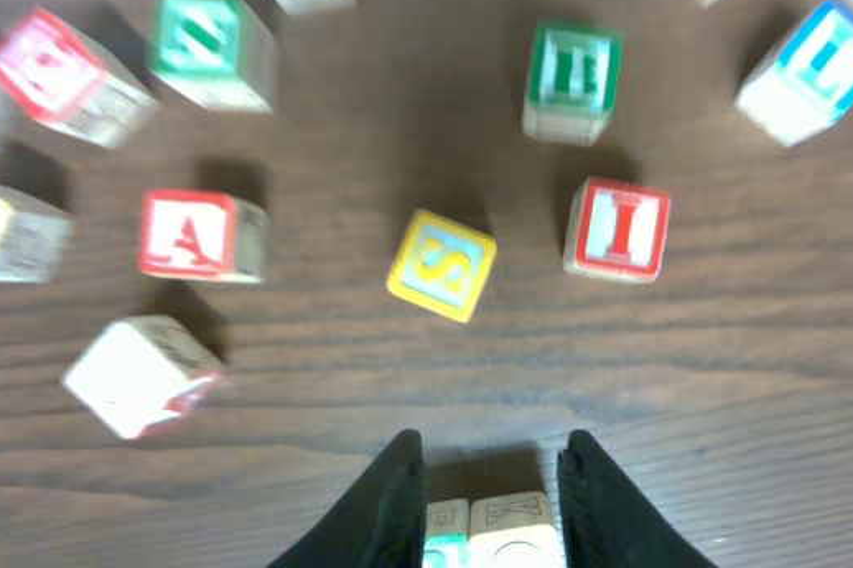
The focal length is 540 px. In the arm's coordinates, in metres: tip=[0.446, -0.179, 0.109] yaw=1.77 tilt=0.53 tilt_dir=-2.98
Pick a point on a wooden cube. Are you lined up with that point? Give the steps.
Wooden cube: at (205, 241)
Where the gripper would land: (478, 378)
Error right in the image ≈ -0.094 m
Error up in the image ≈ 0.049 m
Image right, in the arm's axes = (cos(yaw), sin(yaw)) = (cos(1.77), sin(1.77)) = (-0.198, 0.980)
Image up, in the arm's axes = (-sin(yaw), cos(yaw)) = (-0.980, -0.198)
Move = error right × image right + error up × image up = -0.094 × (-0.198, 0.980) + 0.049 × (-0.980, -0.198) = (-0.029, -0.102) m
Target = tip + move = (0.446, -0.179) + (-0.029, -0.102) = (0.417, -0.281) m
Distance to move = √((-0.029)² + (-0.102)²) = 0.106 m
Lined up (within 0.02 m)? 0.106 ≥ 0.02, so no
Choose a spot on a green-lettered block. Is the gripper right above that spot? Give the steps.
Green-lettered block: at (577, 51)
Where the gripper would land: (478, 378)
Error right in the image ≈ 0.032 m
Error up in the image ≈ 0.117 m
Image right, in the arm's axes = (cos(yaw), sin(yaw)) = (cos(1.77), sin(1.77)) = (-0.198, 0.980)
Image up, in the arm's axes = (-sin(yaw), cos(yaw)) = (-0.980, -0.198)
Move = error right × image right + error up × image up = 0.032 × (-0.198, 0.980) + 0.117 × (-0.980, -0.198) = (-0.121, 0.008) m
Target = tip + move = (0.446, -0.179) + (-0.121, 0.008) = (0.325, -0.171) m
Distance to move = √((-0.121)² + 0.008²) = 0.121 m
Lined up (within 0.02 m)? 0.121 ≥ 0.02, so no
